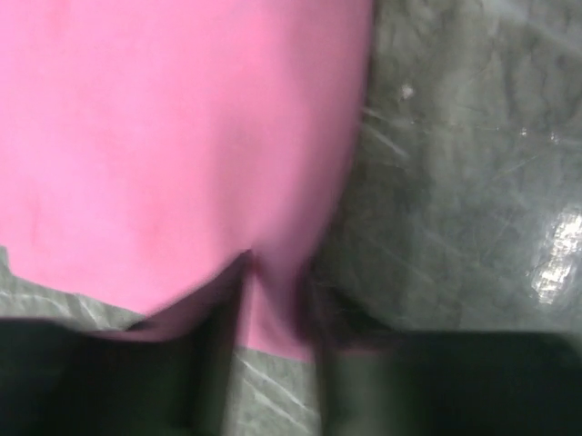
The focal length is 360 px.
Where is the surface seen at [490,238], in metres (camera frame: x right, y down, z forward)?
(0.070, 0.006, 0.124)

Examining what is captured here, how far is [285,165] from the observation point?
0.142 meters

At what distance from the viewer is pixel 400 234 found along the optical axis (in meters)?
0.137

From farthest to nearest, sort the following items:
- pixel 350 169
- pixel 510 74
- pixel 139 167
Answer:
pixel 139 167 → pixel 350 169 → pixel 510 74

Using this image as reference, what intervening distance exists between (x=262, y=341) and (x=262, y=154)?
86mm

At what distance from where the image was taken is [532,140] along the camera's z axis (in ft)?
0.372

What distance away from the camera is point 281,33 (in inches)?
5.17

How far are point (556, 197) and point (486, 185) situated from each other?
0.021m

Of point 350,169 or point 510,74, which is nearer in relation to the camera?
point 510,74

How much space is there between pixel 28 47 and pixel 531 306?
260 mm

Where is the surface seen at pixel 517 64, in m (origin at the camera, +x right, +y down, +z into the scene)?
(0.072, -0.049, 0.111)

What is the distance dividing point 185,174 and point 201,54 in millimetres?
52

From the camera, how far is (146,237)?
0.588 ft

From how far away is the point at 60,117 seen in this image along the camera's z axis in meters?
0.186

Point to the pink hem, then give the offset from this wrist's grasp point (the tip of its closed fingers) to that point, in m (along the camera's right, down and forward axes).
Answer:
(273, 318), offset (-0.002, 0.027, 0.013)

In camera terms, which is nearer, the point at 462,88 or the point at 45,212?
the point at 462,88

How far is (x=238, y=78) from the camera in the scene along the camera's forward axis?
143 millimetres

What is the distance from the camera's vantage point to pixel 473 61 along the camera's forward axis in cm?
11.6
